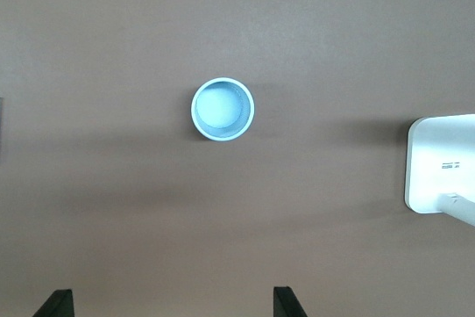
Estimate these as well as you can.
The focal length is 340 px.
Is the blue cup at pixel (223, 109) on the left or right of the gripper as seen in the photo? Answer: Right.
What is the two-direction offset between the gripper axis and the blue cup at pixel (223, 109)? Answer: 5.9 centimetres to the right / 11.4 centimetres up.
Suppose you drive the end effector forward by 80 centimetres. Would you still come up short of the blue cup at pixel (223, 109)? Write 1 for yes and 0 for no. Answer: 0
